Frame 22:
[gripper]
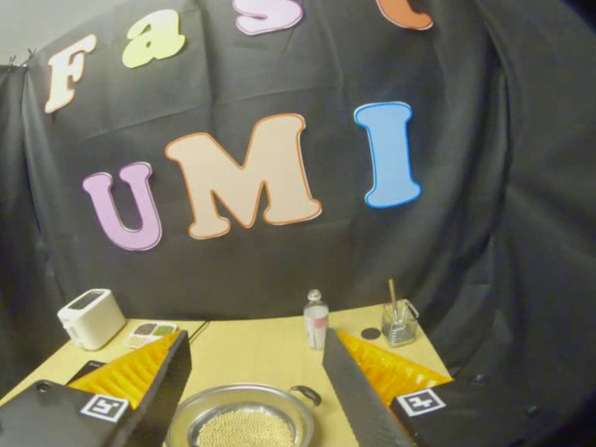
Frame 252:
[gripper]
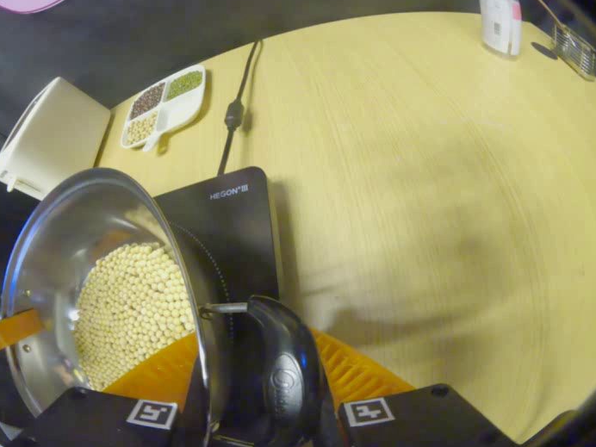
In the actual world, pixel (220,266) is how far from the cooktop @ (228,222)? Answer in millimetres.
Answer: Roughly 37 mm
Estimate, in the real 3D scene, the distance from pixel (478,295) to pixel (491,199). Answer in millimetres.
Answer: Roughly 88 mm
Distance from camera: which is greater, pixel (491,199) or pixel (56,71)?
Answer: Pixel (56,71)
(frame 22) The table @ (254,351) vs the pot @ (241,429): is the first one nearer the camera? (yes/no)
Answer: No
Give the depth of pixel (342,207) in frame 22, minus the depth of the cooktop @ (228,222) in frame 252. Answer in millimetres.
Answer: 547 mm
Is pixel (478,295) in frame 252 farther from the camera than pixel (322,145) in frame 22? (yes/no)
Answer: No
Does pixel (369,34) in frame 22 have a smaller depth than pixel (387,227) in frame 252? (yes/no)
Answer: No
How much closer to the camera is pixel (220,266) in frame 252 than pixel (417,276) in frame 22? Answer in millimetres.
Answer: 629 mm
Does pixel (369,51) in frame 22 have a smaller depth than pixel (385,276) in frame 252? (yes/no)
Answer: No
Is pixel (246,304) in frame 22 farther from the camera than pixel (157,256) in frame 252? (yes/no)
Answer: Yes
